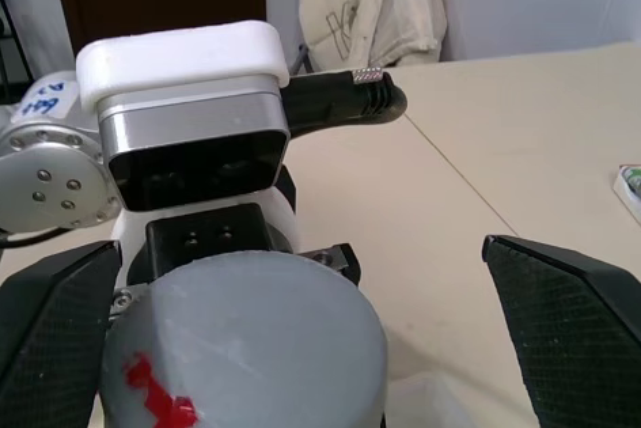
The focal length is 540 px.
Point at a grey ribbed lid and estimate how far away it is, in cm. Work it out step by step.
Pixel: (273, 343)
Edge pixels: (104, 368), (384, 387)
Size in pixels = √((384 - 104)² + (387 - 368)²) = 281 px
Physical size ≈ 4.4 cm
Depth = focal length × physical size / size in pixels = 540 × 4.4 / 281 = 8.5 cm
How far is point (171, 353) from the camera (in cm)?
8.2
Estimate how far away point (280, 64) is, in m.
0.117
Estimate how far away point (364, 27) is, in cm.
120.1
